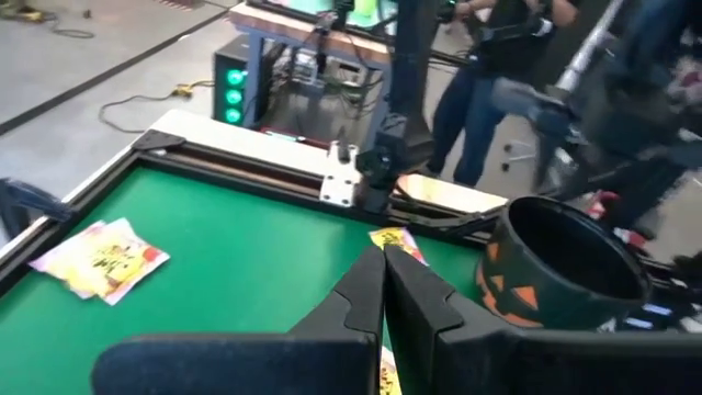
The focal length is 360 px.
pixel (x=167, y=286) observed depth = 16 inches
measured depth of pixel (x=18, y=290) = 14 inches
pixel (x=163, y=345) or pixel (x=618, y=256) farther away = Pixel (x=618, y=256)
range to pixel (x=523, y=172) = 106 inches
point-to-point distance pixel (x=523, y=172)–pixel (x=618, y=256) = 96 inches
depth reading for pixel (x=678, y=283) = 24 inches
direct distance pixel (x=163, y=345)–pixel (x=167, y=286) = 16 inches
